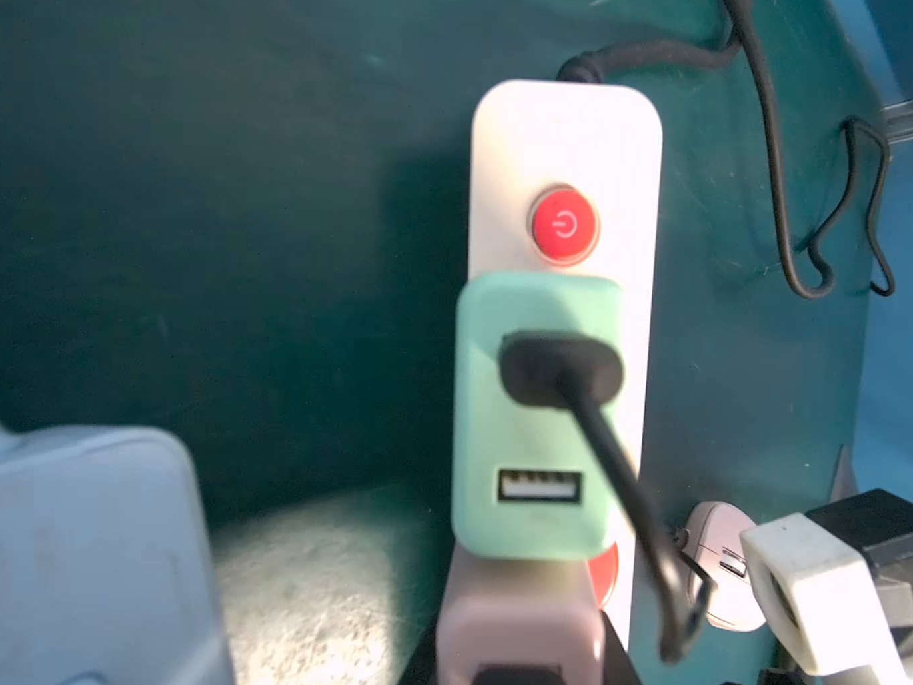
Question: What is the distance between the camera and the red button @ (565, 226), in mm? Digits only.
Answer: 94

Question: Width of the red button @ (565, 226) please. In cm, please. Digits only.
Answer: 1.5

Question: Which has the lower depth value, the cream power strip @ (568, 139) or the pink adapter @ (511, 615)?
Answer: pink adapter

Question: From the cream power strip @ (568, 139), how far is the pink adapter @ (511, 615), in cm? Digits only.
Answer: 8.5

